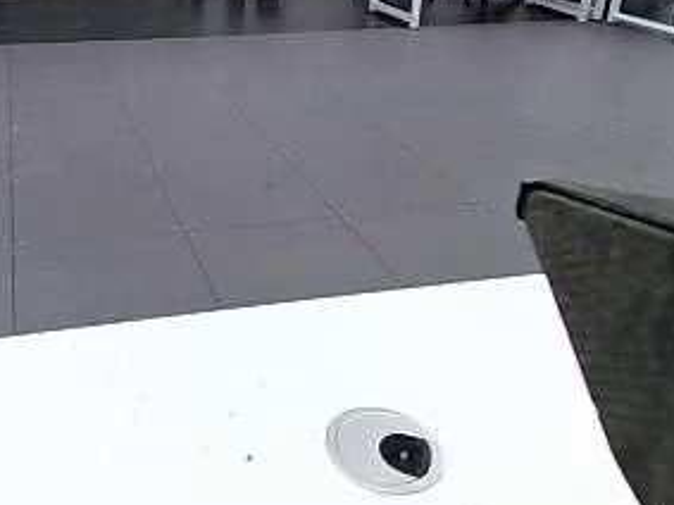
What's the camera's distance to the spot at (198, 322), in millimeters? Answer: About 486 mm.
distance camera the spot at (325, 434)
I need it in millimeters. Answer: About 416 mm.
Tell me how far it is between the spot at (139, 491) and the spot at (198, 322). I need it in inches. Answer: About 5.6 in.
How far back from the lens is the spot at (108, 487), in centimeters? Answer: About 36.0 cm.
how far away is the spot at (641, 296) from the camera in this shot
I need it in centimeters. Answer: About 8.0 cm.
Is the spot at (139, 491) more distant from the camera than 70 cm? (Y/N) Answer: N.
